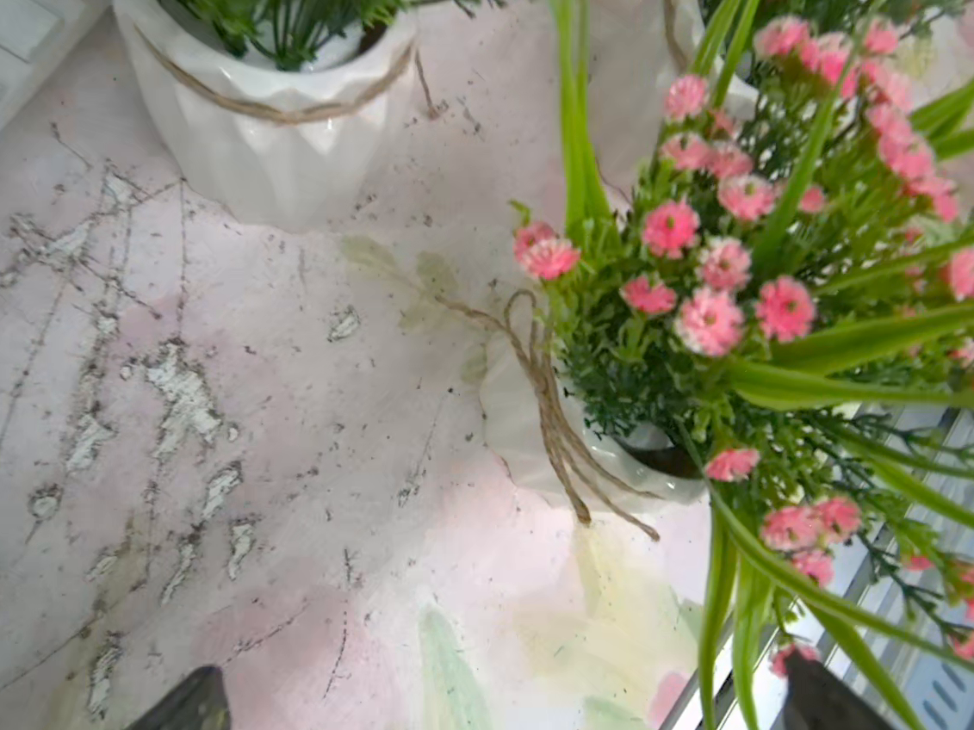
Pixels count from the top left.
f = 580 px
forward distance from the fingertips along the tool axis to the jute twine at x=573, y=460: 8 cm
the jute twine at x=573, y=460 left/right from fingers: right: 2 cm
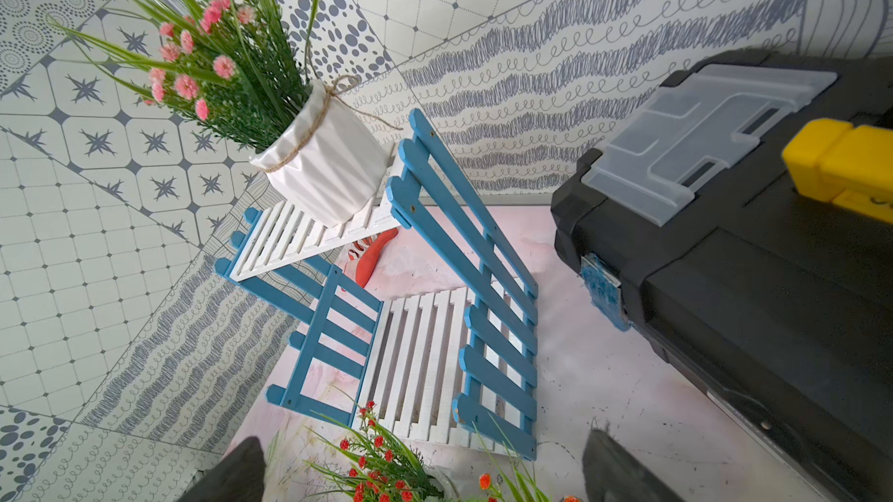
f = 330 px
forward distance from the fingertips along the tool axis to the jute twine at x=334, y=95: 23 cm
the jute twine at x=334, y=95 left/right from fingers: left: 7 cm
